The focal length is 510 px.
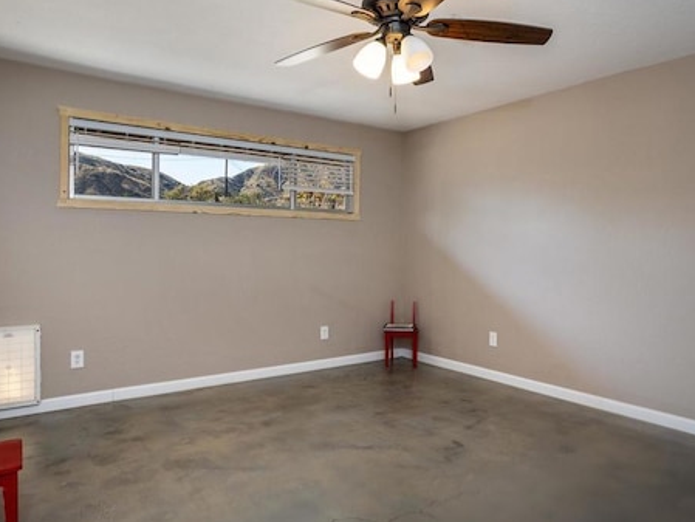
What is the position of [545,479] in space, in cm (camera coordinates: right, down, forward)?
(101, 110, 253)

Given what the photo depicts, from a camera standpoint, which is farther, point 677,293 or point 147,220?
point 147,220

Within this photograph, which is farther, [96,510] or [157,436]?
[157,436]

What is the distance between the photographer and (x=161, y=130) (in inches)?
162

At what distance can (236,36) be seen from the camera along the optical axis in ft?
10.0

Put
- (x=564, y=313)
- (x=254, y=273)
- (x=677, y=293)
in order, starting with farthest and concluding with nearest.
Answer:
1. (x=254, y=273)
2. (x=564, y=313)
3. (x=677, y=293)

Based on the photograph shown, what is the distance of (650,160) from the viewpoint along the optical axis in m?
3.29

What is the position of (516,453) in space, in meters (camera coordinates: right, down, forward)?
(0.97, 1.09, 2.87)

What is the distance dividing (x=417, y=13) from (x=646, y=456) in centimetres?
262

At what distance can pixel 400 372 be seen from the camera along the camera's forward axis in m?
4.77

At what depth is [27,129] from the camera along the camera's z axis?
366cm

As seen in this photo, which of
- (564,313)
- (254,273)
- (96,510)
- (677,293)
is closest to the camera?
(96,510)

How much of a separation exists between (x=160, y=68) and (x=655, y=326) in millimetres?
3809

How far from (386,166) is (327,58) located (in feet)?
6.93

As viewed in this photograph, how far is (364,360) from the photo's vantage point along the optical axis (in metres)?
5.19

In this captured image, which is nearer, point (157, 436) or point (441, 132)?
point (157, 436)

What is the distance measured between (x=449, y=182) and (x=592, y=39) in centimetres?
212

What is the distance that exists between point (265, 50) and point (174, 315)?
7.09 feet

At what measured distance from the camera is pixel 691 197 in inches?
121

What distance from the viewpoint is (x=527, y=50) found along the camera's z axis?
3080 millimetres

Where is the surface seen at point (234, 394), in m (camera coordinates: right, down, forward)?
(-0.87, 1.04, 4.10)

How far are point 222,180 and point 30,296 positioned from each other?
163 centimetres

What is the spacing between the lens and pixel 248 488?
2.54 metres
